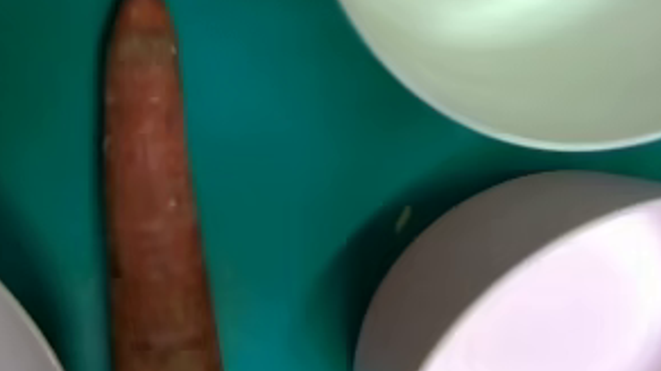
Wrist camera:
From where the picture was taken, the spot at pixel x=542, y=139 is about 14.0 centimetres away.
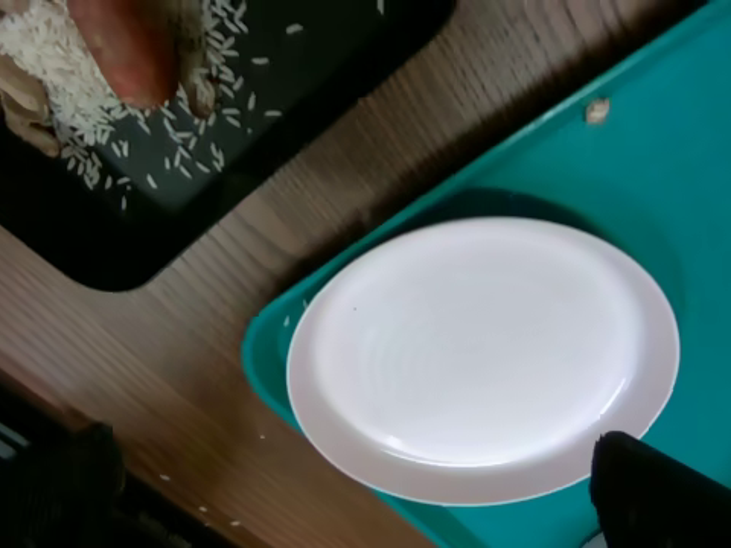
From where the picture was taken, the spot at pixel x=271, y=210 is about 22.4 centimetres away.
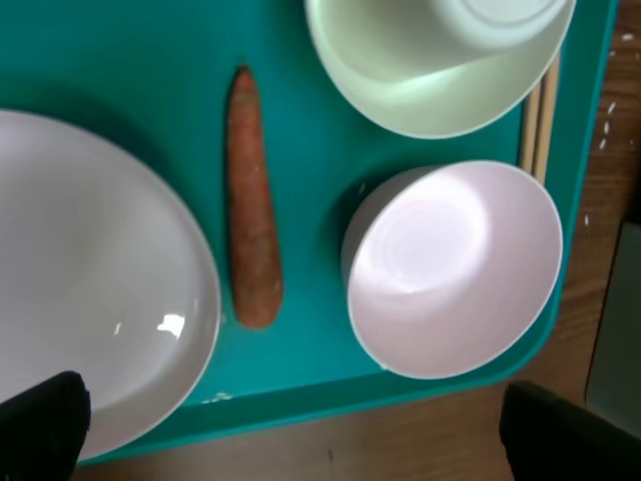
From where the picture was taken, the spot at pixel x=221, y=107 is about 20.9 centimetres away.
